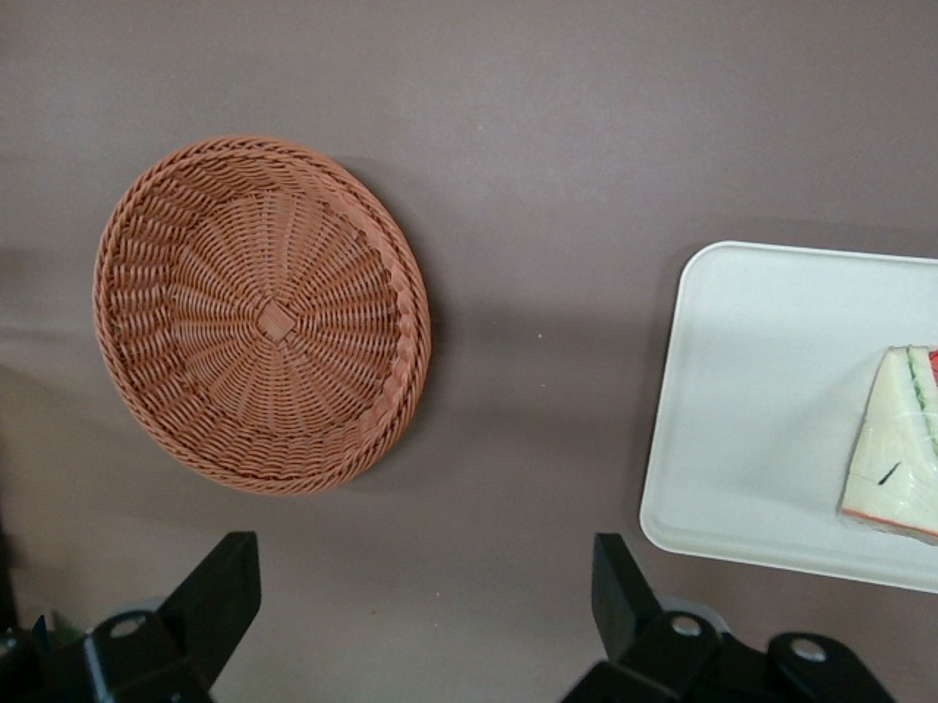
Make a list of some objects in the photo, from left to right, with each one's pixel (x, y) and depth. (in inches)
brown wicker basket: [260, 312]; 19.5 in
white rectangular tray: [774, 352]; 17.6 in
sandwich wedge: [891, 482]; 16.2 in

